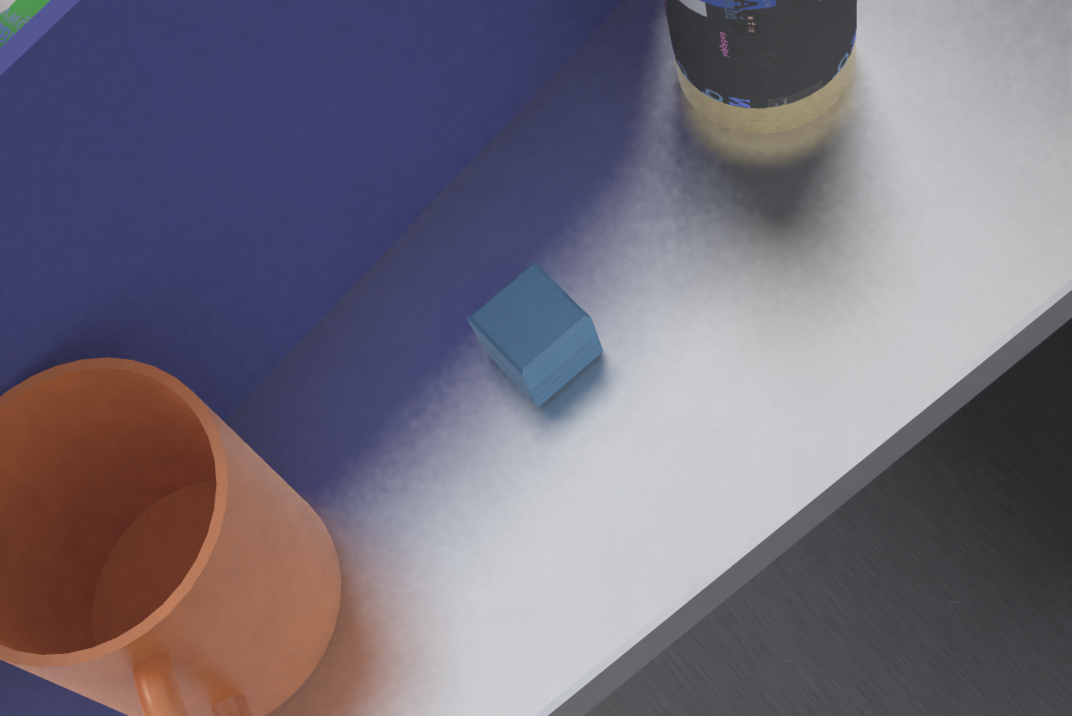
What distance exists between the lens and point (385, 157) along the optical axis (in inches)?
18.22

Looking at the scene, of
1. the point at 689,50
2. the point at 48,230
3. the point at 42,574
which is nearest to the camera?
the point at 48,230

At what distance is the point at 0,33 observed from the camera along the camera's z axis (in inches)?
17.68

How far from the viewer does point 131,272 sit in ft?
1.32

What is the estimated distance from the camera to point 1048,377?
119.4 centimetres

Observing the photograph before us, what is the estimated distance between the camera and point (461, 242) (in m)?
0.49

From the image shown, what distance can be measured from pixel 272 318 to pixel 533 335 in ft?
0.28

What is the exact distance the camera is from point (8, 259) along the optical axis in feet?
1.20

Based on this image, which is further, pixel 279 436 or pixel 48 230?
pixel 279 436

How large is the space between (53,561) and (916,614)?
0.84m

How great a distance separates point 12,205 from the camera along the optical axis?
357mm

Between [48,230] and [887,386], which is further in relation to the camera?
[887,386]

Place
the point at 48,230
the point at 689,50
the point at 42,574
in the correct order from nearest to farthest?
the point at 48,230
the point at 42,574
the point at 689,50

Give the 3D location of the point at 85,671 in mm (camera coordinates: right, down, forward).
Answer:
(-110, 76, 362)

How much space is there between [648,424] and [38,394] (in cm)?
17.6

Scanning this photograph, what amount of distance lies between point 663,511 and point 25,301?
18.8cm

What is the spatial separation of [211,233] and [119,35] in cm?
8.0

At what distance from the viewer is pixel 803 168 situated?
47.7cm

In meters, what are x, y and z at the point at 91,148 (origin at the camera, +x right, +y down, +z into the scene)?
(-0.109, -0.051, 0.366)

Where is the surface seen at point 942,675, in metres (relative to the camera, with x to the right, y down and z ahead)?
(0.306, 0.238, 1.116)

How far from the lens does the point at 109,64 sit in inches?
13.94

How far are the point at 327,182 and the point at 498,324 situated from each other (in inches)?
2.64

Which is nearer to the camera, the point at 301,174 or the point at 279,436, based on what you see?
the point at 301,174
